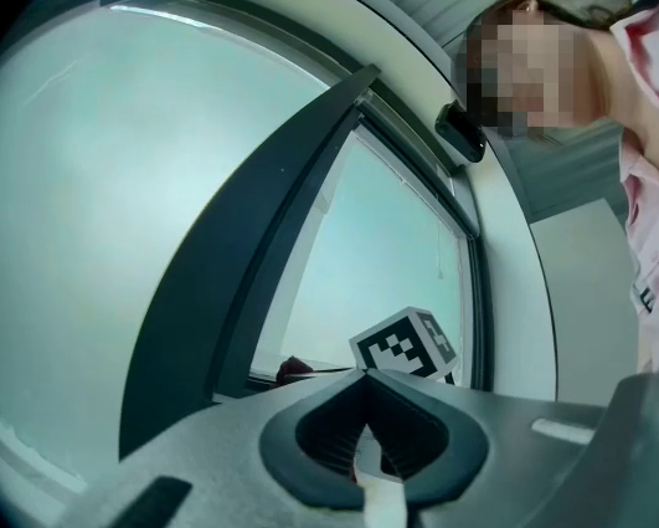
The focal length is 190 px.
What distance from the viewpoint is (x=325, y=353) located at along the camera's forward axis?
0.342m

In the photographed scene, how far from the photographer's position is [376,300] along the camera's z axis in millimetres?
437

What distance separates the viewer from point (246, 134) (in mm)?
339

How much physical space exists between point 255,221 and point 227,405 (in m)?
0.206

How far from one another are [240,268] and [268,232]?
6.9cm

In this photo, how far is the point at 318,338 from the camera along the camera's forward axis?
0.344 meters

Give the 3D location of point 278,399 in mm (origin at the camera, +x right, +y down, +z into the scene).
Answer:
(-24, 59, 71)

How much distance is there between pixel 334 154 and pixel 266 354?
419 millimetres

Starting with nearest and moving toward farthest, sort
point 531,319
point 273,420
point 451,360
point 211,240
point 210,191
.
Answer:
point 273,420 → point 451,360 → point 211,240 → point 210,191 → point 531,319

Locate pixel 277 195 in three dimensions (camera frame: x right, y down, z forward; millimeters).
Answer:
(-74, -96, 258)

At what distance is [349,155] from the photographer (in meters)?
0.528

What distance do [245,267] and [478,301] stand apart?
85.7 cm

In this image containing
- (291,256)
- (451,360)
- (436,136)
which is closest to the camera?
(451,360)

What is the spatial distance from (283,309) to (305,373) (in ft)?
0.440

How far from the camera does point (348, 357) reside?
0.360 meters

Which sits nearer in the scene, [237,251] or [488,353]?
[237,251]

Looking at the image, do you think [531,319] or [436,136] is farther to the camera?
[436,136]

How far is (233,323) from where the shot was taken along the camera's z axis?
0.678 ft

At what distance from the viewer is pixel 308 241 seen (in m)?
0.390

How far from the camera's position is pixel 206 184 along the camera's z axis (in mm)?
282

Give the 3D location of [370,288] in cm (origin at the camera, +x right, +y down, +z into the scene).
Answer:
(9.8, 5.9, 43.8)

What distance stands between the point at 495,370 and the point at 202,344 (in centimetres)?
92.1
